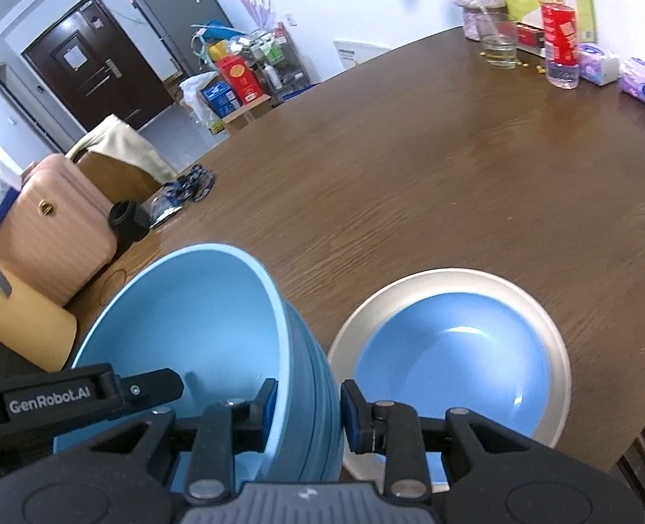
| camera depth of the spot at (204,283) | 0.5 feet |
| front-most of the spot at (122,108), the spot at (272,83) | the spot at (272,83) |
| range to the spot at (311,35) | 5.3 feet |
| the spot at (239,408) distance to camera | 0.3 feet |
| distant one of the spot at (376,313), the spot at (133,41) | the spot at (133,41) |
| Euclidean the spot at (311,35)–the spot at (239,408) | 6.6 feet |
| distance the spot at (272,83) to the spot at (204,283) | 7.1 feet |
